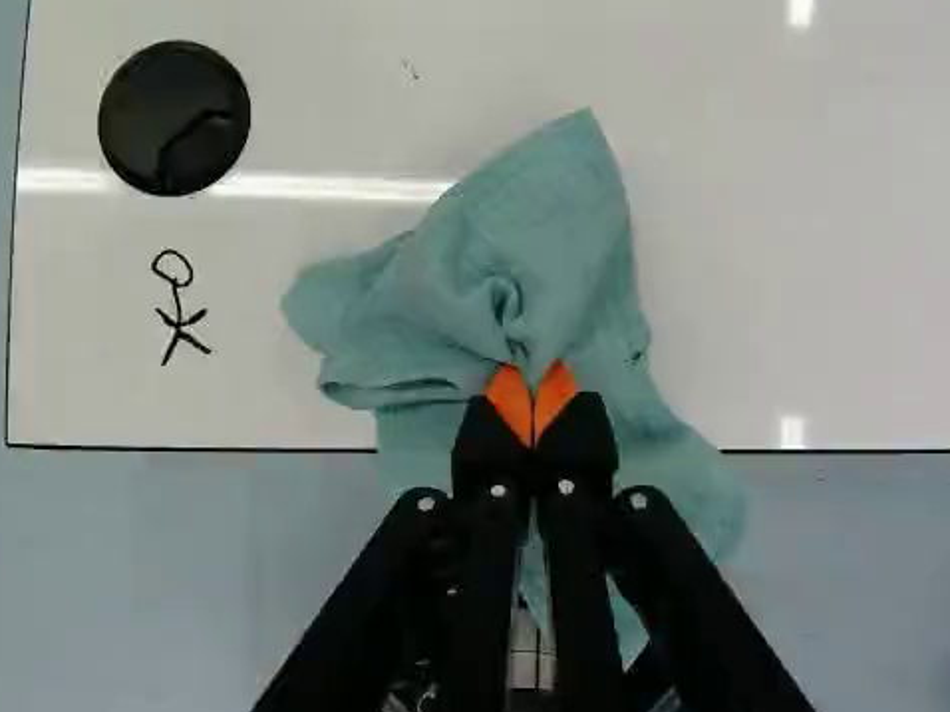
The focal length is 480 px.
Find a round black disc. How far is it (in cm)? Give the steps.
Pixel: (171, 122)
Endpoints: (173, 40), (173, 195)
Size in the image = 195 − 40 = 155 px
True size ≈ 9.1 cm
Distance from the camera = focal length × true size / size in the image = 480 × 9.1 / 155 = 28.2 cm
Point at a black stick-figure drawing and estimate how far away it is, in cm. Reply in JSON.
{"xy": [179, 307], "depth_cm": 27.0}
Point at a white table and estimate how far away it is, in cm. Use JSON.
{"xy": [670, 0], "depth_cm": 27.0}
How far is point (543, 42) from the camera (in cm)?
27.1
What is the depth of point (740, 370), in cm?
26.4
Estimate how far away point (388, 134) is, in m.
0.271
